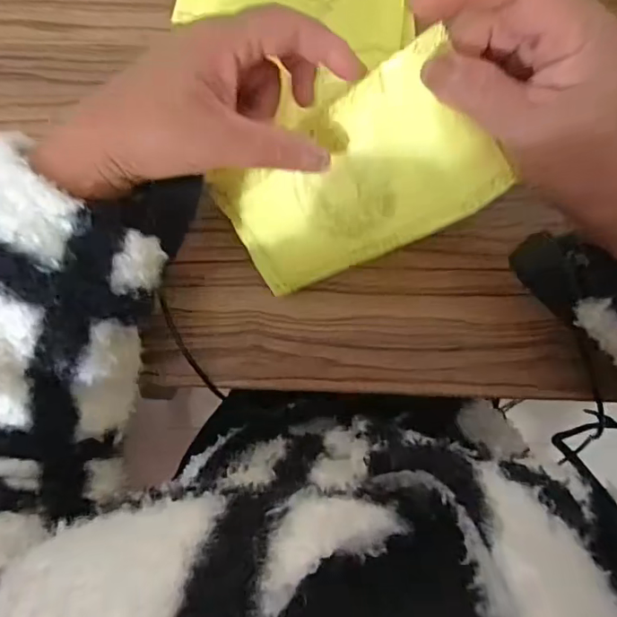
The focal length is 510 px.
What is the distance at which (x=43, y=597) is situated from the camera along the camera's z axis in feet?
0.52

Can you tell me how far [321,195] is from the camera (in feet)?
0.95

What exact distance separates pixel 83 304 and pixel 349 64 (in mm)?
185

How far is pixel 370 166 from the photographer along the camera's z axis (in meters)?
0.27

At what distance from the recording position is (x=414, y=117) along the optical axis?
0.814 ft

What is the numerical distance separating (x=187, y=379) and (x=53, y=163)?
6.33 inches

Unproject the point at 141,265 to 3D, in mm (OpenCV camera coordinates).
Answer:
(-88, -23, 259)

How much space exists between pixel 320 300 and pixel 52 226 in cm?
18.5

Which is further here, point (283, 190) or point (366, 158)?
point (283, 190)

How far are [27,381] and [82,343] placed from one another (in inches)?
1.41

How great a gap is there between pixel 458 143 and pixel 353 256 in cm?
8.9

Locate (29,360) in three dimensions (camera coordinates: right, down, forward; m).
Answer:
(-0.146, 0.027, 0.256)

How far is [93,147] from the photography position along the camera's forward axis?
0.768 ft

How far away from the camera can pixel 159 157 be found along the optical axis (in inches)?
9.49

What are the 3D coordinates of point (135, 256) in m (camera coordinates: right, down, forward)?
(-0.089, -0.027, 0.253)

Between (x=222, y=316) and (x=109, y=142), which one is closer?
(x=109, y=142)

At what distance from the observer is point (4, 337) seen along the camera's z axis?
24.7 centimetres

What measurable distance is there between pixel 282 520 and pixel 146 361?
19.7 cm

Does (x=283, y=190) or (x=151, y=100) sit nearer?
(x=151, y=100)

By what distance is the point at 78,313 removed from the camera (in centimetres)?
24.7

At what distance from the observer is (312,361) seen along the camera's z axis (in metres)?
0.36

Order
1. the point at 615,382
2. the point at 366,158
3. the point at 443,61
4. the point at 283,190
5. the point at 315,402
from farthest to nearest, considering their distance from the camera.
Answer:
the point at 315,402
the point at 615,382
the point at 283,190
the point at 366,158
the point at 443,61

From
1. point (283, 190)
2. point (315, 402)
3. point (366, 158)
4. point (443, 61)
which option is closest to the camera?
point (443, 61)
